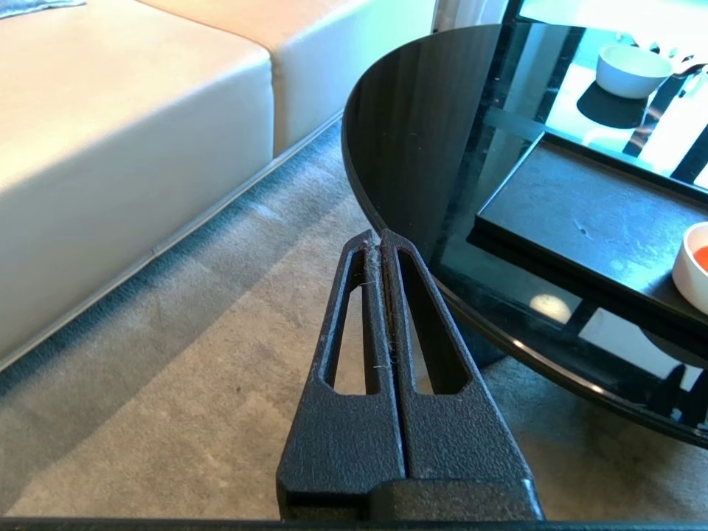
Q1. How far are the surface at (72, 202) and the surface at (585, 32) from each other (centimeters)?
A1. 105.4

Q2. camera to the surface at (663, 352) distance pls
Answer in centimeters.
A2. 47.6

Q3. Which is farther out, the surface at (561, 287) or the surface at (99, 259)?
A3. surface at (99, 259)

Q4. distance camera the surface at (585, 32)
Answer in centimeters.
A4. 105.1

Q5. Straight-line distance, the surface at (289, 214) to the surface at (663, 352) (centimeters)?
A5. 90.8

Q6. Can you tell how far the surface at (72, 202) is from the camera (centimeters)?
A6. 69.5

Q7. depth check: the surface at (391, 203) vs the surface at (289, 214), which is farther
A7. surface at (289, 214)

